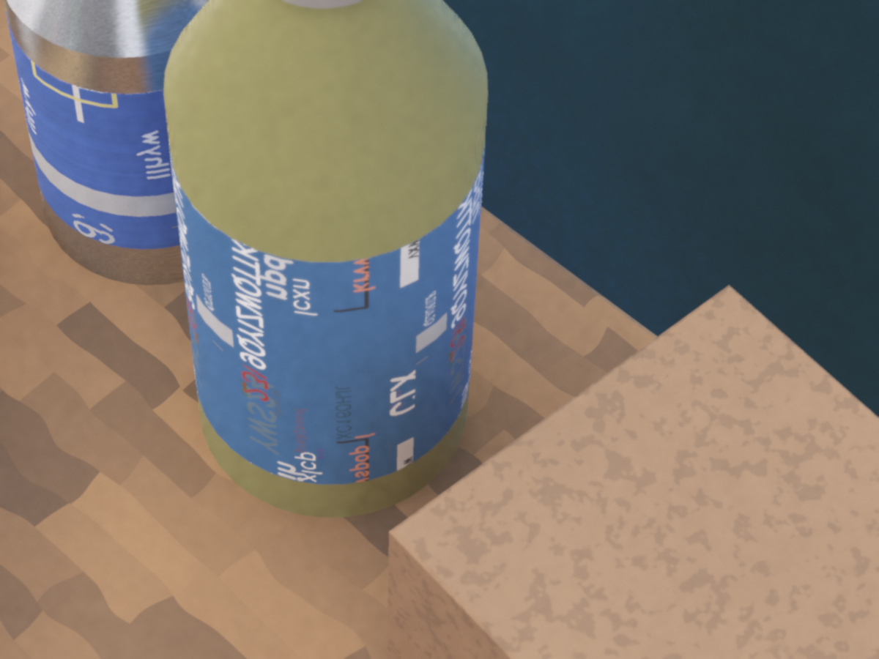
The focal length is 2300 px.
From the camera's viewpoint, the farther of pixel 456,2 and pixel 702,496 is pixel 456,2.
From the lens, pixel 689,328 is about 48 cm away.
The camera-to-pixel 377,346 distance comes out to 48 cm.
